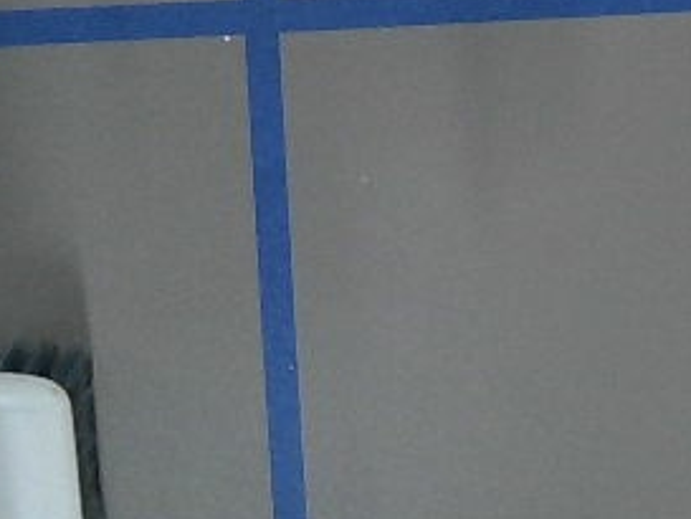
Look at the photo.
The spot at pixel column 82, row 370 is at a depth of 34.0 cm.
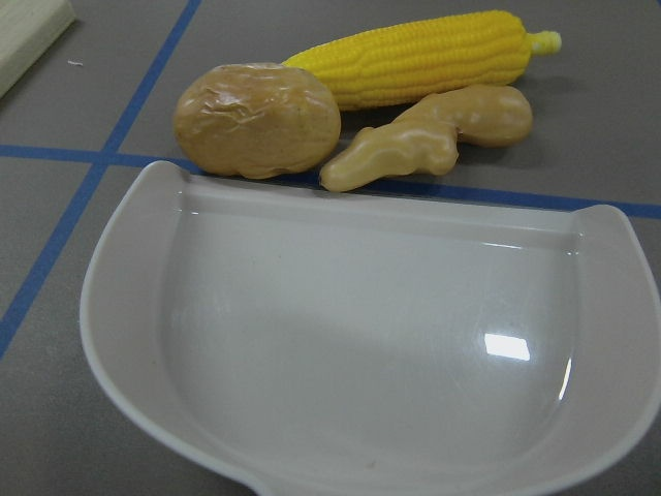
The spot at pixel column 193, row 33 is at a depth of 37.3 cm.
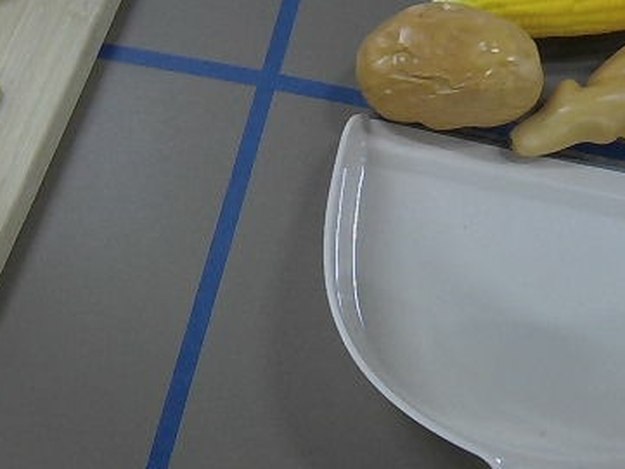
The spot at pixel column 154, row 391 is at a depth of 39.4 cm.
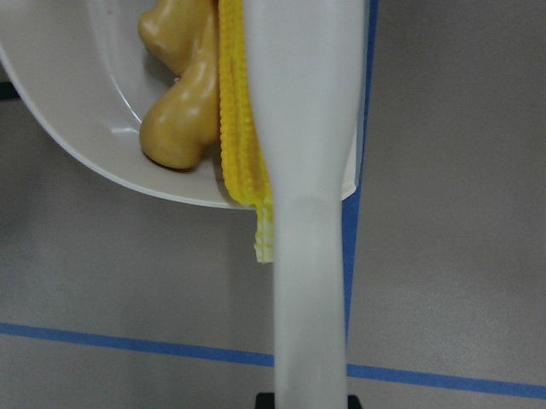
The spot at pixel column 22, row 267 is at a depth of 29.3 cm.
